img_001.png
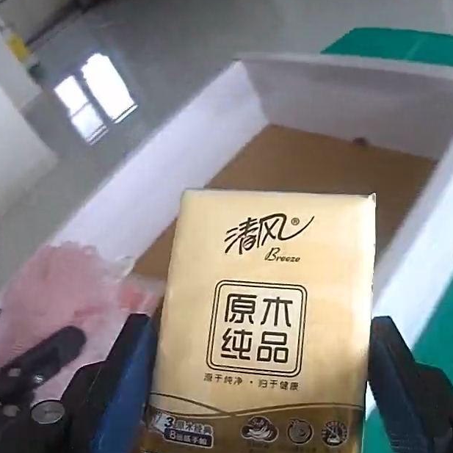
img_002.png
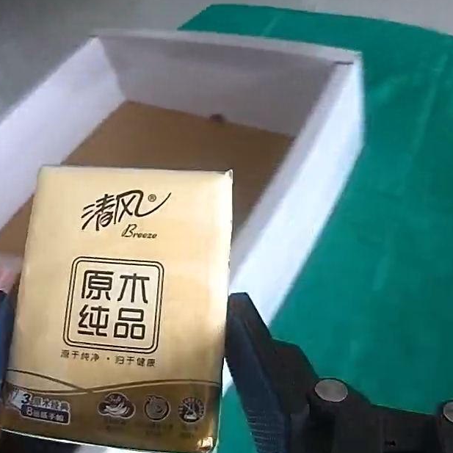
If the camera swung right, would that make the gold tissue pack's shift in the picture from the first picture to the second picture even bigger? yes
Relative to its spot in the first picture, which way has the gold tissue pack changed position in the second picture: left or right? left
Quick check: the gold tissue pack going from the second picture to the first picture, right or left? right
